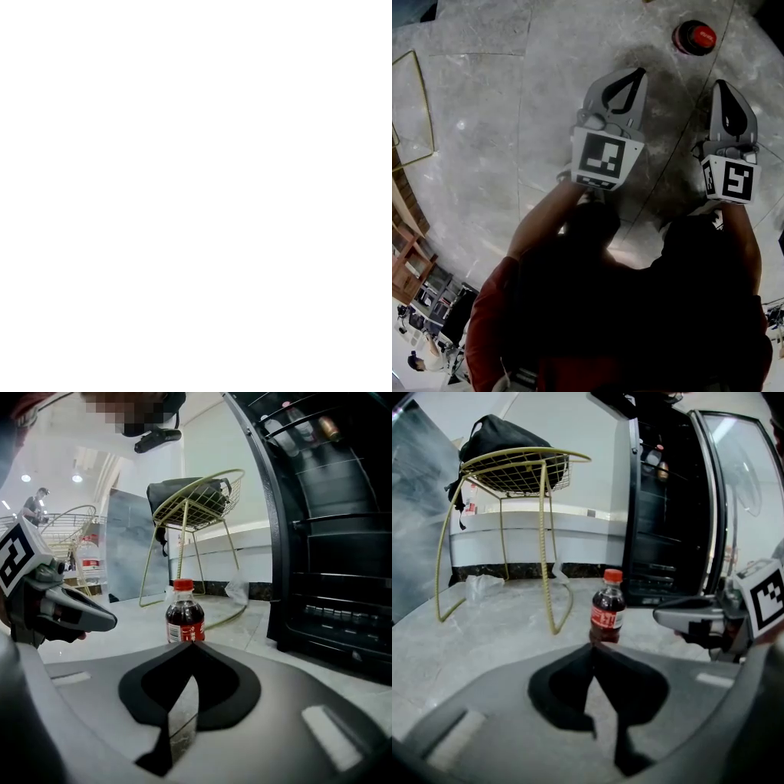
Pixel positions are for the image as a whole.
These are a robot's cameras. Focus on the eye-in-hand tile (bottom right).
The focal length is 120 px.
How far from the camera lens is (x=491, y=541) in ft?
1.70

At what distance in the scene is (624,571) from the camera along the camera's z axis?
13.97 inches

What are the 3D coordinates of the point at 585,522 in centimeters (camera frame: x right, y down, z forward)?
(-1.6, -39.1, 63.2)

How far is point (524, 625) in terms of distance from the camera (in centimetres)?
27.2

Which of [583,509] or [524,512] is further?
[583,509]

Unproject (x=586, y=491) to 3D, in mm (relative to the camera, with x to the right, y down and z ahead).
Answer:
(-10, -755, 739)

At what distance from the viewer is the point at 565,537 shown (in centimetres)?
64.3

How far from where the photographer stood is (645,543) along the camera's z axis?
48.6 centimetres

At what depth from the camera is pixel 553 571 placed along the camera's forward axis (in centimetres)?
48.1

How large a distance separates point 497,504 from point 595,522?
67.2 centimetres

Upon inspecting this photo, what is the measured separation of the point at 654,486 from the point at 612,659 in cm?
81.1

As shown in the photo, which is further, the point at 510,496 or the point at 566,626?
the point at 510,496

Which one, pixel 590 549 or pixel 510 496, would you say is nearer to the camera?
pixel 510 496

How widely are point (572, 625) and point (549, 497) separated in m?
0.53

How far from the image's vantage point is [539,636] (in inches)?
9.74

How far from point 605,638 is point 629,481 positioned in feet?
1.43

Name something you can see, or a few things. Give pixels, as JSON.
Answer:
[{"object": "wire chair", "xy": [523, 469]}, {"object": "bag", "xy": [504, 435]}]

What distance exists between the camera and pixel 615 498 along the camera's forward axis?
0.46 m
